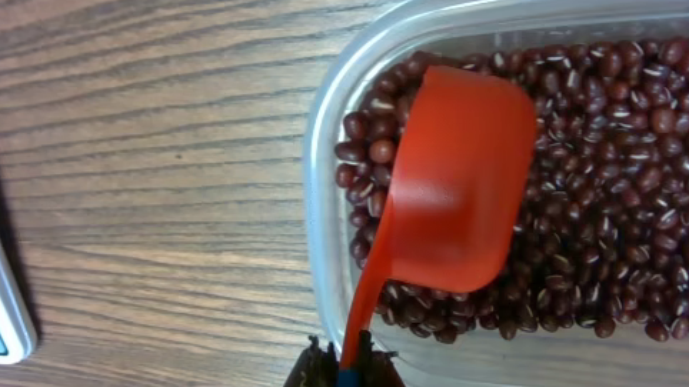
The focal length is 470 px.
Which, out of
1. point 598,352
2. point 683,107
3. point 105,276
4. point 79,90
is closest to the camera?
point 683,107

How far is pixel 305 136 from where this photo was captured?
194mm

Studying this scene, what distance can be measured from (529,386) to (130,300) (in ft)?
0.638

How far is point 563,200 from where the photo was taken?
15.5cm

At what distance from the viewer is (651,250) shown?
148 millimetres

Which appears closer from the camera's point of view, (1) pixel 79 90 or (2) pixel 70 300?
(1) pixel 79 90

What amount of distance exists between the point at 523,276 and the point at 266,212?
0.110 meters

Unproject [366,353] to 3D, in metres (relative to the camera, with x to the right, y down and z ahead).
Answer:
(0.004, 0.030, 0.086)

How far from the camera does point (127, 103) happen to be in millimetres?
207

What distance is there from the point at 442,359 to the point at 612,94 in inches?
5.03

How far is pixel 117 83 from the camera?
20.6 centimetres

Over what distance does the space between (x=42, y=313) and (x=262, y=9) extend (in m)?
0.199

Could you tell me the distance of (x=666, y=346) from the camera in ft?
0.596

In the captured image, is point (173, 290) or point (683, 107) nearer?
point (683, 107)

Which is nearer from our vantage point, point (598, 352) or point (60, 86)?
point (598, 352)

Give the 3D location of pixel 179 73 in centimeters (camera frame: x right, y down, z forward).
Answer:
(-6.9, -5.1, 19.8)

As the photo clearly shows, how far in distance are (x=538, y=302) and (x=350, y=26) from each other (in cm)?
12.1

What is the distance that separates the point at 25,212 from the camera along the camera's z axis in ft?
0.769

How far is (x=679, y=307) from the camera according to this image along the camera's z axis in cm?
14.2

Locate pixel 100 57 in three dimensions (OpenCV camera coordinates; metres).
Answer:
(-0.106, -0.059, 0.204)

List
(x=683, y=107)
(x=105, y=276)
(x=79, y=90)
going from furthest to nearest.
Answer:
(x=105, y=276), (x=79, y=90), (x=683, y=107)

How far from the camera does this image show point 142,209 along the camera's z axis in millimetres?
219

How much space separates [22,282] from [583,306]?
0.268 m
